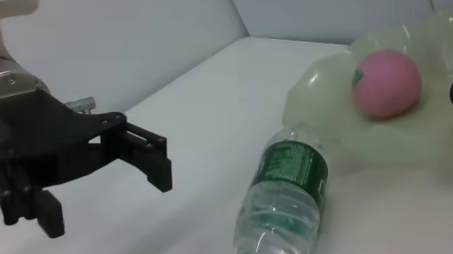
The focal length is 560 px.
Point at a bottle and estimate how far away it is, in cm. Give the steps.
Position in the image: (276, 232)
Edge pixels: (238, 218), (317, 233)
Size in the image = √((317 − 238)² + (233 − 218)²) = 80 px
Real size ≈ 6.0 cm
Distance from the camera = focal length × real size ÷ size in the image = 560 × 6.0 ÷ 80 = 42.0 cm
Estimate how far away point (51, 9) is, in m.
0.857
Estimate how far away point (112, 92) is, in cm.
92.7
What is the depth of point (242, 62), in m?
0.881
